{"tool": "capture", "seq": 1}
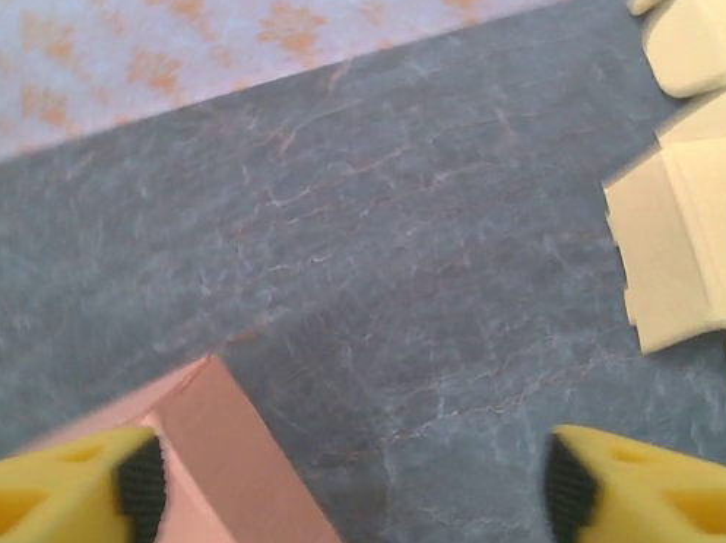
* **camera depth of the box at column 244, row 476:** 20 centimeters
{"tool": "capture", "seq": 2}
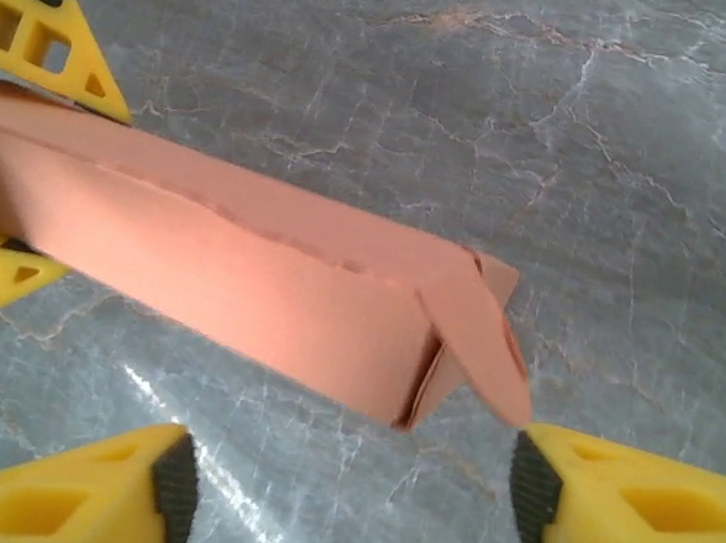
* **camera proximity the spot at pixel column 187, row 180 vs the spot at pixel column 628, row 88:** the spot at pixel column 187, row 180
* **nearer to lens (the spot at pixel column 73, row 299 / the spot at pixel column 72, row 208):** the spot at pixel column 72, row 208
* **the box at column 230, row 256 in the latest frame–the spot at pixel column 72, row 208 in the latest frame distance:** 5 centimeters
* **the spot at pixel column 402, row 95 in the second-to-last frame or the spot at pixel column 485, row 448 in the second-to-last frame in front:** the spot at pixel column 485, row 448 in the second-to-last frame
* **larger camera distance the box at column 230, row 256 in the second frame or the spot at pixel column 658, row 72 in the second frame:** the spot at pixel column 658, row 72 in the second frame
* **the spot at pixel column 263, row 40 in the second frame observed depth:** 27 centimeters
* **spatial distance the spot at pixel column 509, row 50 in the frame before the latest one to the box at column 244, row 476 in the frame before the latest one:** 35 centimeters
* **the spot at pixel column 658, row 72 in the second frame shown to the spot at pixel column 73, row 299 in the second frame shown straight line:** 27 centimeters
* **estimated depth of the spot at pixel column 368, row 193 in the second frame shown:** 24 centimeters
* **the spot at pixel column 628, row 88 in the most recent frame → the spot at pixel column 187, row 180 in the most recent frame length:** 17 centimeters
